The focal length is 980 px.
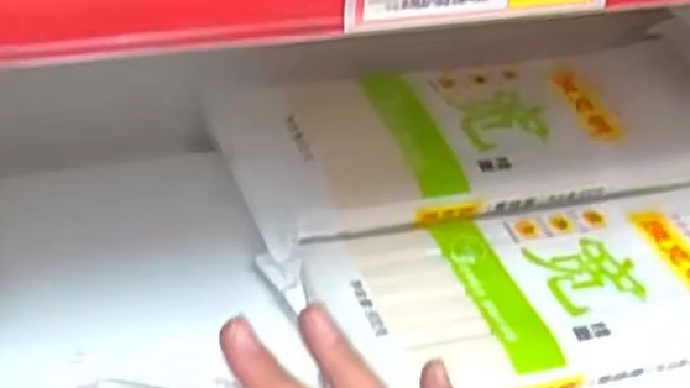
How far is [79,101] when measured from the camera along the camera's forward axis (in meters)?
0.589

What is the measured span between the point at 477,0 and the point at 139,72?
0.378 metres

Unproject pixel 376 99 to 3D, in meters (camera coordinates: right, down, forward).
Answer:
(0.019, -0.057, 0.587)

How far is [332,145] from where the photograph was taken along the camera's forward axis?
0.558 meters

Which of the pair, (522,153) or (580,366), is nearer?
(580,366)

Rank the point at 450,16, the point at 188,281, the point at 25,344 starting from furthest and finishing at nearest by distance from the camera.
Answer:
the point at 188,281 → the point at 25,344 → the point at 450,16

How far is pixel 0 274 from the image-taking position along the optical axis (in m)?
0.532

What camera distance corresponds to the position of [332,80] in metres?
0.591

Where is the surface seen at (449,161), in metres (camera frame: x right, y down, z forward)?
(0.059, -0.019, 0.562)

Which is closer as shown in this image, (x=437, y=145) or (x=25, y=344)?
(x=25, y=344)

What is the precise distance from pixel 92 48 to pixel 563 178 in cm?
39.9

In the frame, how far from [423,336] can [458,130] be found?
0.142 metres

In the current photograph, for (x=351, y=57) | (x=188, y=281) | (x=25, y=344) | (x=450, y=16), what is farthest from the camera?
(x=351, y=57)

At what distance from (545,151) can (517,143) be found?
17 mm

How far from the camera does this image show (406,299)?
50.8cm

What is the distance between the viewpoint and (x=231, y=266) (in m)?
0.548

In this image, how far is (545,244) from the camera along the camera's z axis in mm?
557

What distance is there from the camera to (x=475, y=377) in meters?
0.485

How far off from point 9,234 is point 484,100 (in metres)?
0.297

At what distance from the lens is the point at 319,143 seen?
55.7 cm

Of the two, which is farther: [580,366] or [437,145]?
[437,145]

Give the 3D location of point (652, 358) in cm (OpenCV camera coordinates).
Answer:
(15.6, 8.4, 51.4)

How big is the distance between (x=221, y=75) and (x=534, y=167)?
0.192m
